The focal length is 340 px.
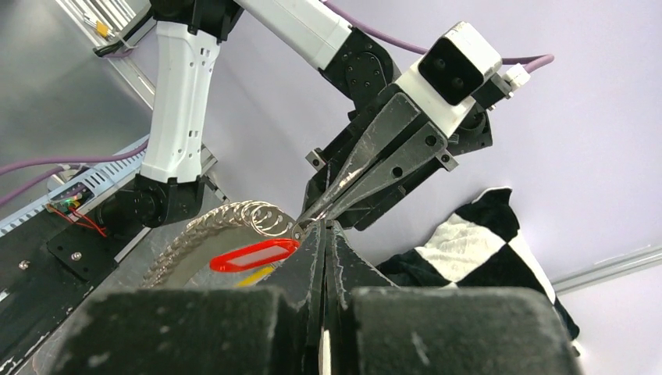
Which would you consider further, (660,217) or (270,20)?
(660,217)

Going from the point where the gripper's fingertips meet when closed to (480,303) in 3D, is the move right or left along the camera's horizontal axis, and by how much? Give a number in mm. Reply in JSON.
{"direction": "right", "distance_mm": 16}

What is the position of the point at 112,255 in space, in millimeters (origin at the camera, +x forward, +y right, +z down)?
(475, -307, 95)

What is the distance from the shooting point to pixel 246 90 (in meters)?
0.71

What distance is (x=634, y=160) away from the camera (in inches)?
26.78

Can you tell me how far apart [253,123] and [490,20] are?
50.1 centimetres

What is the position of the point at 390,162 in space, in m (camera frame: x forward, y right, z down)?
(0.231, 0.042, -0.018)

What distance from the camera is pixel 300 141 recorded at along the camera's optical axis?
0.75 meters

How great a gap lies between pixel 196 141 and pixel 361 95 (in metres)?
0.25

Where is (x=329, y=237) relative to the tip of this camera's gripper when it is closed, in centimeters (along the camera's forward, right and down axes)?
(-3.0, 0.2, 0.1)

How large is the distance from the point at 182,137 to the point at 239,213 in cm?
27.4

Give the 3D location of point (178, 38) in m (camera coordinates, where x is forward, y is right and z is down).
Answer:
(0.391, -0.176, -0.175)

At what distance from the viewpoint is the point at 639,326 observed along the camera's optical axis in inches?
27.53

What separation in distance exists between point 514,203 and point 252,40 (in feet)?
2.18

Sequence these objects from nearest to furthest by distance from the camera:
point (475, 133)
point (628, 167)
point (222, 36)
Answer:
point (475, 133), point (222, 36), point (628, 167)

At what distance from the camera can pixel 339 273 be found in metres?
0.09

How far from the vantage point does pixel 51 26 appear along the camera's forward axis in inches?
22.47

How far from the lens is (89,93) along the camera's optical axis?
57.3 centimetres

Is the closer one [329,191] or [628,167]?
[329,191]

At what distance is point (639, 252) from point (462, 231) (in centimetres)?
41.6

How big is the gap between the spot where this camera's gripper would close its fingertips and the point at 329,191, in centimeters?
6.9

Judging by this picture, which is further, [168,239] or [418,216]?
[418,216]

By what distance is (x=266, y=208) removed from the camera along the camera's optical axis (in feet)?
0.67

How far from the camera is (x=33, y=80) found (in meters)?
0.50

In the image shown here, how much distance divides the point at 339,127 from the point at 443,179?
26.1 centimetres

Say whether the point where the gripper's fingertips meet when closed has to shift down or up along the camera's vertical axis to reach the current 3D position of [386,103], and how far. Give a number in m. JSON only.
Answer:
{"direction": "up", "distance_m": 0.079}

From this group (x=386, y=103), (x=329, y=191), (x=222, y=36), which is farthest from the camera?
(x=222, y=36)
